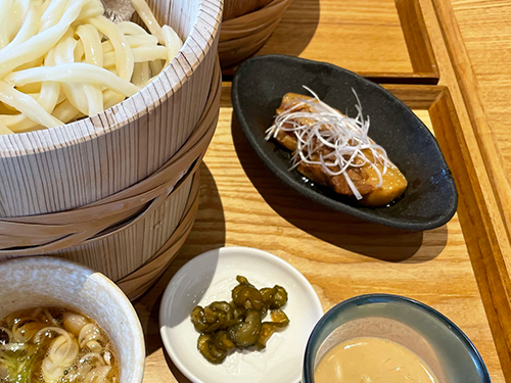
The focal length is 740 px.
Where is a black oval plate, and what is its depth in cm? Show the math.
Position in the image: (383, 129)
Opposite edges: (238, 69), (455, 204)
Span in pixels = √((455 - 238)² + (204 - 69)²) = 256 px
Physical span ≈ 15.2 cm
Depth = focal length × physical span / span in pixels = 740 × 15.2 / 256 = 43.9 cm
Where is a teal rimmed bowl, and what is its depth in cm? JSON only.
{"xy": [439, 360], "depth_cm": 32.2}
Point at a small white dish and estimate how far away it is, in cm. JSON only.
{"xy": [239, 364], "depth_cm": 35.7}
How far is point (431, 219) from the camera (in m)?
0.39
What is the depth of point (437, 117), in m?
0.45
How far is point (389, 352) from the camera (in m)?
0.33
